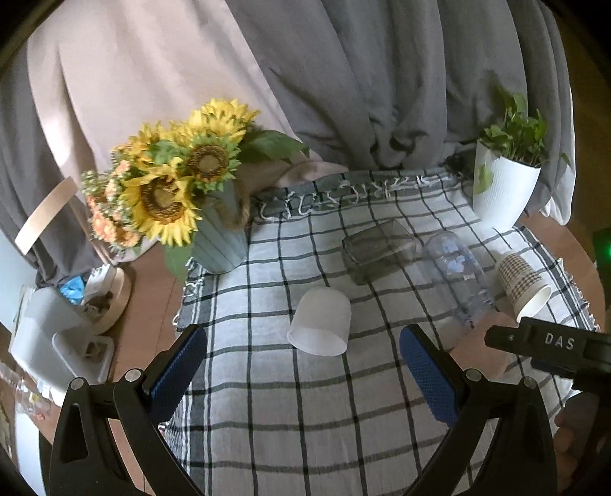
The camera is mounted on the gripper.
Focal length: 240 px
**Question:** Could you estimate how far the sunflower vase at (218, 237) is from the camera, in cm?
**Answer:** 33.8

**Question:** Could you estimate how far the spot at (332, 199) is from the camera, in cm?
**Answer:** 46.0

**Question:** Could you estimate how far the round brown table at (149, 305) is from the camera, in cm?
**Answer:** 38.8

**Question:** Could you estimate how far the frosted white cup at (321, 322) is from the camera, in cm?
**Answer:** 23.5

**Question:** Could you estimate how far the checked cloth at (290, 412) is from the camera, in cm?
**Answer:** 22.8

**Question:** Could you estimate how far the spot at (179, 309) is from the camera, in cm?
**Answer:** 36.2

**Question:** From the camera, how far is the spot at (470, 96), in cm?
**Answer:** 30.8

